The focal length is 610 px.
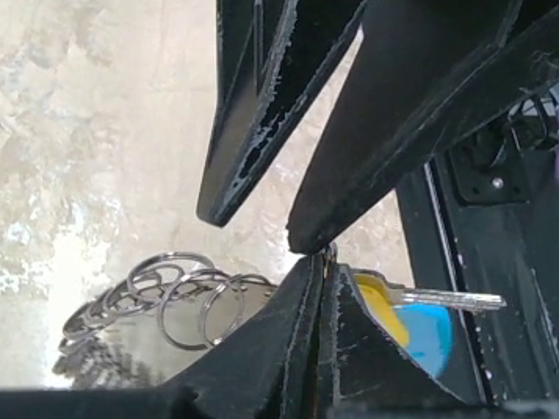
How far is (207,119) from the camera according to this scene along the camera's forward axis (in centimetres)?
48.9

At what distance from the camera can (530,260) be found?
1.578 ft

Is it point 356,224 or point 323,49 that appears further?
point 356,224

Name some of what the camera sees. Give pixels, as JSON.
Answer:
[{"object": "yellow-headed key", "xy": [389, 307]}, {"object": "rings", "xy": [168, 300]}]

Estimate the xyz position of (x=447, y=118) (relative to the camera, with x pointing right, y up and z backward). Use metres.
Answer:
(0.035, 0.019, -0.124)

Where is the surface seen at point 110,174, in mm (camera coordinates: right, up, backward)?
(-119, 26, -455)

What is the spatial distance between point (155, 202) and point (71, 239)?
0.061 m

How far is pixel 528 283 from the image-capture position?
0.473 meters

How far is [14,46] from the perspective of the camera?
48.6cm

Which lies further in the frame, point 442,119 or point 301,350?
point 442,119

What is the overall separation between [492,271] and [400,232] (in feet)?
0.264

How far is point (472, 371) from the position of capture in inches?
17.42

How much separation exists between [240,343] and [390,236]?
0.392m

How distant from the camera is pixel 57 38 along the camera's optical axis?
1.626 feet

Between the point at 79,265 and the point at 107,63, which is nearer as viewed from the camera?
the point at 79,265

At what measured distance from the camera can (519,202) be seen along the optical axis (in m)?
0.502

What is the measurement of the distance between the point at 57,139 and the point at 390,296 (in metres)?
0.353

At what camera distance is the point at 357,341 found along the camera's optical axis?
9.4 centimetres
